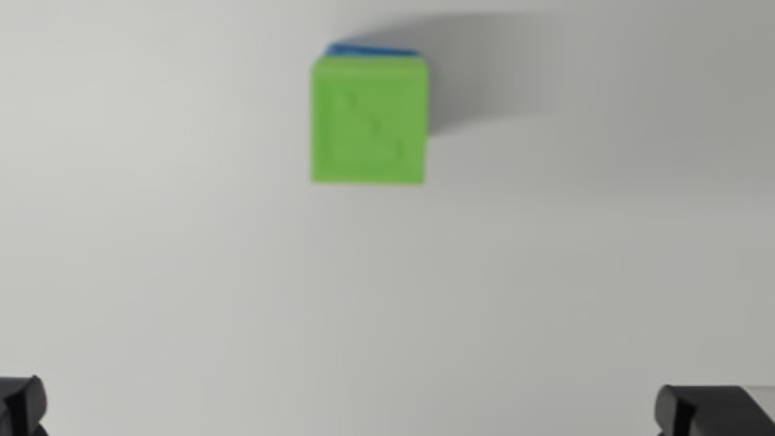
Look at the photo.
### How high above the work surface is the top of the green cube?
10.4 cm

